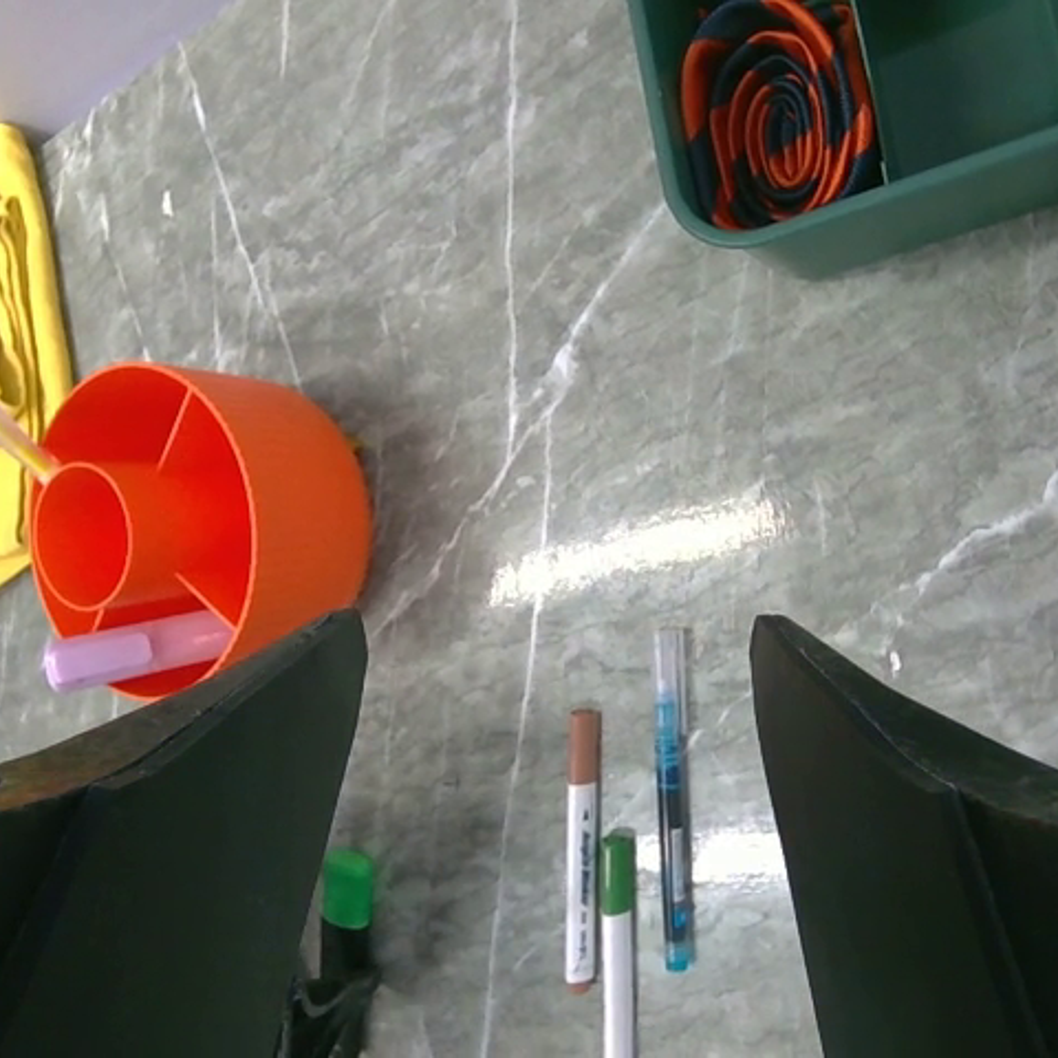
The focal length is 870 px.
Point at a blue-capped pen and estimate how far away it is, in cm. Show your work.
Position in the image: (671, 781)
Endpoints: (668, 629), (676, 970)
Apparent span = sqrt((676 - 668)**2 + (970 - 629)**2) = 341 px
Physical span ~ 14.1 cm
Depth = focal length * physical span / apparent span = 870 * 14.1 / 341 = 36.0 cm
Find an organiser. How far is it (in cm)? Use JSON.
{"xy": [1003, 120], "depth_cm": 30.3}
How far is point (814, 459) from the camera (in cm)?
33.6
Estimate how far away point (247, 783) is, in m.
0.10
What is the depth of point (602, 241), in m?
0.38
